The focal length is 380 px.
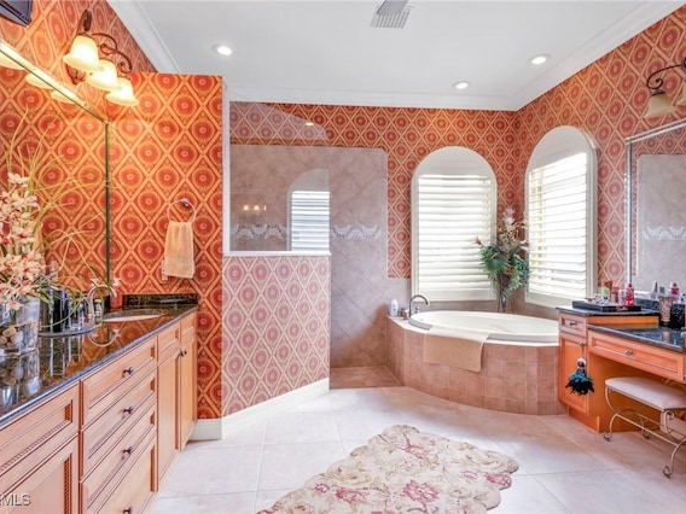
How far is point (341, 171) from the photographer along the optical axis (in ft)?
13.7

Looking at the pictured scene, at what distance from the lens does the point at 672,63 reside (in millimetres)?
2689

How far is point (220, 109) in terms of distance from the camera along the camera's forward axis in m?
2.60

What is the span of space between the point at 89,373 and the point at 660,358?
2898 millimetres

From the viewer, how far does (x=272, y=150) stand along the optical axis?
401 cm

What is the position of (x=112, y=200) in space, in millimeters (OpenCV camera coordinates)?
(-1572, -383, 2524)

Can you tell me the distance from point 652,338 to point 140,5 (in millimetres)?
4076

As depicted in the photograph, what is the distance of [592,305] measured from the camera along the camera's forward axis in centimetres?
285

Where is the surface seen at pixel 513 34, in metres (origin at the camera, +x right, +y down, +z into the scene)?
(1.38, -1.81, 3.09)

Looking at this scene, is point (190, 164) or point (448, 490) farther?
point (190, 164)

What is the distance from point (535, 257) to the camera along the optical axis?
408 centimetres

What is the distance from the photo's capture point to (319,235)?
4.08 m

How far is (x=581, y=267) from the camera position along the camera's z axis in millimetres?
3494

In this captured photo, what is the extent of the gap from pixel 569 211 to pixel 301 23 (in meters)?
2.92

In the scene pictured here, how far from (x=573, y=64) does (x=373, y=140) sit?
6.46ft

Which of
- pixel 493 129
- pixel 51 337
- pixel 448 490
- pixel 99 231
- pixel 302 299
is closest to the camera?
pixel 51 337

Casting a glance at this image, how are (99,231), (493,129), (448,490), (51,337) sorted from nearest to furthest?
(51,337) < (448,490) < (99,231) < (493,129)

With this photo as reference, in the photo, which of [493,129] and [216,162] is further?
[493,129]

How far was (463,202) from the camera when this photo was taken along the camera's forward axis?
440 centimetres

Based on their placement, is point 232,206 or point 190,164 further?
point 232,206

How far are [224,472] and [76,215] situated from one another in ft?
5.92

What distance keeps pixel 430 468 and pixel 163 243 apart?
224 centimetres

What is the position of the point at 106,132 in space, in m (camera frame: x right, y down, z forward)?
(-1.59, -0.84, 2.49)
